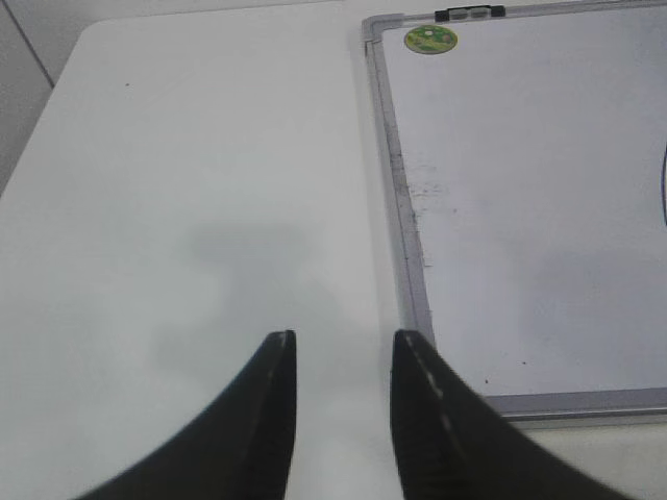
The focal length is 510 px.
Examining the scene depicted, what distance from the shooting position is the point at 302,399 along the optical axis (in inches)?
12.71

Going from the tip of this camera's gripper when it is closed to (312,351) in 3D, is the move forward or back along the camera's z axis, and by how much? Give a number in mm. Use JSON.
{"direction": "forward", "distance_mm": 222}

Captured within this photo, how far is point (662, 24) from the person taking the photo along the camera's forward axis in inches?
21.13

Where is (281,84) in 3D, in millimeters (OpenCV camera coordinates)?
(-53, -153, 528)

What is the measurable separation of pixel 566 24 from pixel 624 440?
43.0 cm

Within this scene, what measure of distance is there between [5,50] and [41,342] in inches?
17.50

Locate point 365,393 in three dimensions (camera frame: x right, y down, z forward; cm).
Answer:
(2.0, 10.1, 32.2)

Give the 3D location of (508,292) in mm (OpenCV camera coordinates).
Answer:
(120, 41, 354)

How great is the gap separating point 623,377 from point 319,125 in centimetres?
31.8

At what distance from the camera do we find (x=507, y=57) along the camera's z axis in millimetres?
519

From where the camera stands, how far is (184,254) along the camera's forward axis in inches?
15.76

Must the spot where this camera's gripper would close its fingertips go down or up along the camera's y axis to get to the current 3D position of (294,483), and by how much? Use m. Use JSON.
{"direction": "down", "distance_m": 0.111}

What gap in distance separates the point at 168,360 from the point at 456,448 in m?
0.306

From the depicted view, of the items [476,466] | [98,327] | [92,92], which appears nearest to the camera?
[476,466]

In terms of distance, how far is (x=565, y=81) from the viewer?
48.9cm

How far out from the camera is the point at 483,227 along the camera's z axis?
0.389m

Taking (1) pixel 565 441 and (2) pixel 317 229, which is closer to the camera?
(1) pixel 565 441

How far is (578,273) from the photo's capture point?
1.179ft

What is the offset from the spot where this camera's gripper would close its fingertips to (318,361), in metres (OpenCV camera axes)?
(-0.012, 0.053, 0.217)

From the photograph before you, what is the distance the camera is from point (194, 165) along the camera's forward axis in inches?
18.22

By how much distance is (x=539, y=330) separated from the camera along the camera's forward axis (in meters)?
0.335

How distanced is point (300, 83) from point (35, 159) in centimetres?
26.2

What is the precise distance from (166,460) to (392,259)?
32.1 cm

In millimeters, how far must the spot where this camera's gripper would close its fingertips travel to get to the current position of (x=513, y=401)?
227

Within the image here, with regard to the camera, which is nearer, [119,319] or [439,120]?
[119,319]

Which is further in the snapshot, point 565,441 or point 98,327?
point 98,327

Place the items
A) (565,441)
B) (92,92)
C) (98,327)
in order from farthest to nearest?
(92,92) → (98,327) → (565,441)
